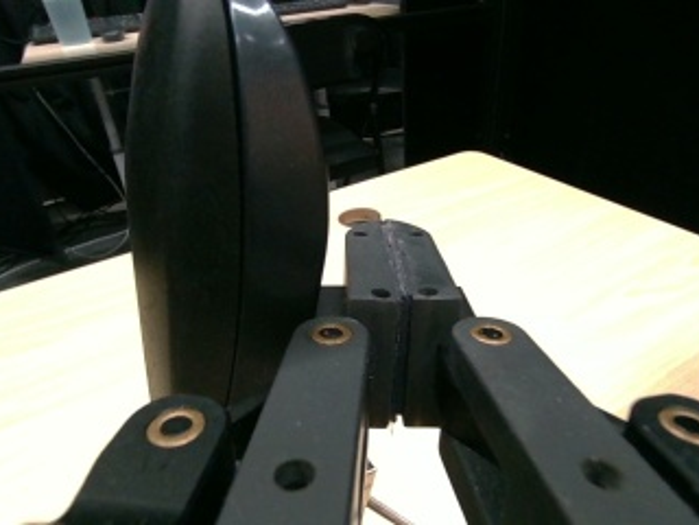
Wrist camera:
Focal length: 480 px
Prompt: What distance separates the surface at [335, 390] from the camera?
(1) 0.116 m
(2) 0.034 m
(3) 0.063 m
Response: (3) 0.063 m

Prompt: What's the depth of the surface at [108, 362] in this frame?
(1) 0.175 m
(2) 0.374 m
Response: (2) 0.374 m

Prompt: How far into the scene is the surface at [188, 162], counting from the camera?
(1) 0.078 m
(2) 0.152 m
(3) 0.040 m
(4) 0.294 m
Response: (1) 0.078 m

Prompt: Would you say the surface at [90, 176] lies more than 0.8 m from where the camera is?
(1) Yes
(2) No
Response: (1) Yes

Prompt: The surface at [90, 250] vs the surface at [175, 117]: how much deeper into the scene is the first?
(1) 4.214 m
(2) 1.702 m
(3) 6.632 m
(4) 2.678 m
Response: (2) 1.702 m

